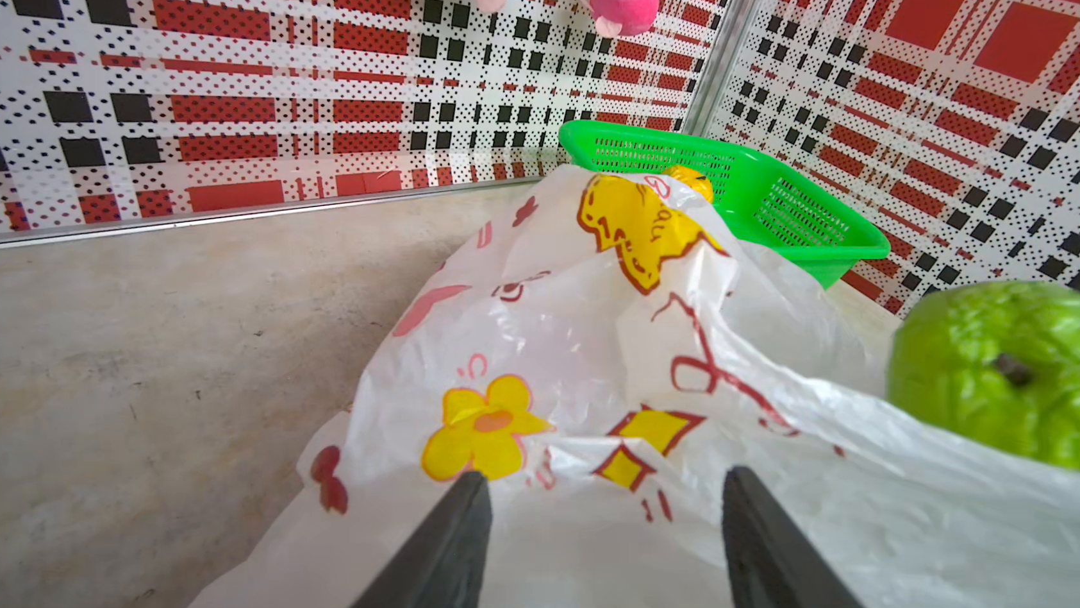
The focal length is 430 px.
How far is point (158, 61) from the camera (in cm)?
32.5
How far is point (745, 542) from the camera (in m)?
0.08
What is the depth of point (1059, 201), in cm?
52.4
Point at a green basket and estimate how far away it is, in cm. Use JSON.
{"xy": [778, 211], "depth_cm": 65.0}
